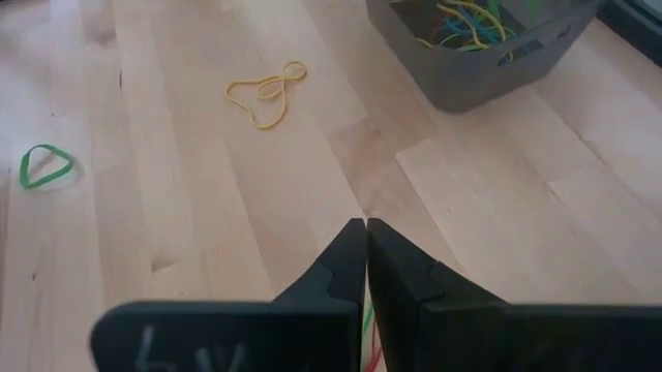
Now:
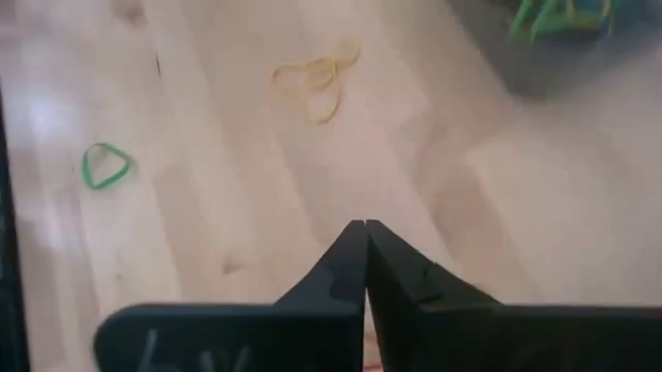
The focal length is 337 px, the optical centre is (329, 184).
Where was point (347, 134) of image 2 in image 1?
[290, 139]
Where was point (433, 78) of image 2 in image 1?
[370, 93]
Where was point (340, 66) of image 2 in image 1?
[289, 83]
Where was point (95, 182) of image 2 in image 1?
[31, 181]
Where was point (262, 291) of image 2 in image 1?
[192, 288]
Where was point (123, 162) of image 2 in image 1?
[66, 163]
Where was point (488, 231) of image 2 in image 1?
[416, 224]
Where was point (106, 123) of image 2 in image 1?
[57, 127]
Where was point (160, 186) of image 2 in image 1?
[102, 185]
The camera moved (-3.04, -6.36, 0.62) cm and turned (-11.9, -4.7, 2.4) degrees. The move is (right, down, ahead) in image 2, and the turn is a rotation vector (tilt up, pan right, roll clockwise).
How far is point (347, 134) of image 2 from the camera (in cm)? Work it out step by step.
Match in image 1: (290, 139)
Lens distortion: small
Corrected for the turn = (290, 139) rotated by (11.9, 4.7, -2.4) degrees = (313, 66)
Disparity in y = 66 − 134 = -68 px
Pixels from centre = 66 − 184 = -118 px
Depth = (focal length × move down − pixels from centre × move ahead) / disparity = (337 × (-6.36) − (-118) × 0.62) / (-68) = (-2143.32 − (-73.16)) / (-68) = -2070.16 / (-68) = 30.4 cm
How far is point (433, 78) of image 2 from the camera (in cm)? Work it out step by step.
Match in image 1: (370, 93)
Lens distortion: small
Corrected for the turn = (370, 93) rotated by (11.9, 4.7, -2.4) degrees = (397, 8)
Disparity in y = 8 − 78 = -70 px
Pixels from centre = 8 − 184 = -176 px
Depth = (focal length × move down − pixels from centre × move ahead) / disparity = (337 × (-6.36) − (-176) × 0.62) / (-70) = (-2143.32 − (-109.12)) / (-70) = -2034.2 / (-70) = 29.1 cm
